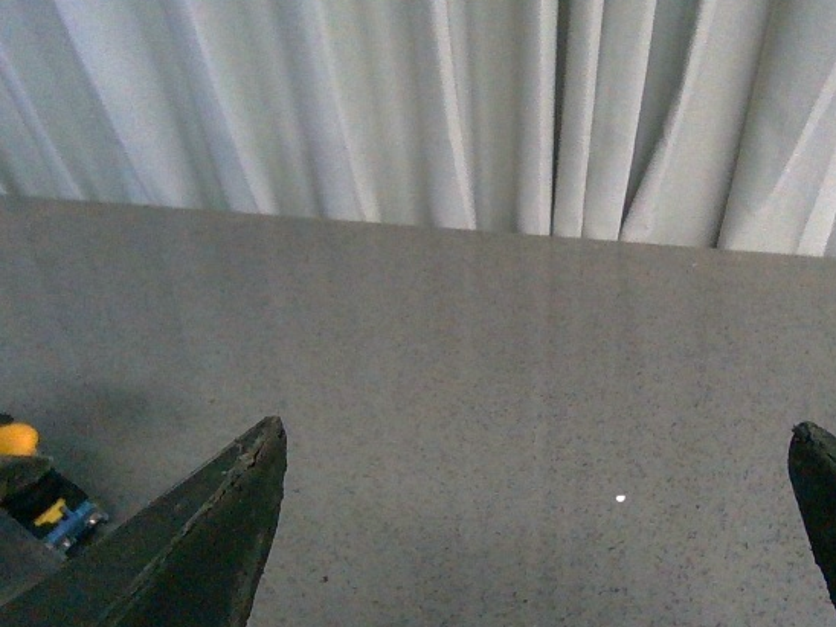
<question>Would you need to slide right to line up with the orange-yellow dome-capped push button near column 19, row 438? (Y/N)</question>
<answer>N</answer>
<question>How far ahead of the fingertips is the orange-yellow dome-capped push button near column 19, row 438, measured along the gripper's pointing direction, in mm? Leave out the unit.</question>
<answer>166</answer>
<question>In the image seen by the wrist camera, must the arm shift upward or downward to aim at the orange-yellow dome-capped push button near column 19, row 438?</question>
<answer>down</answer>
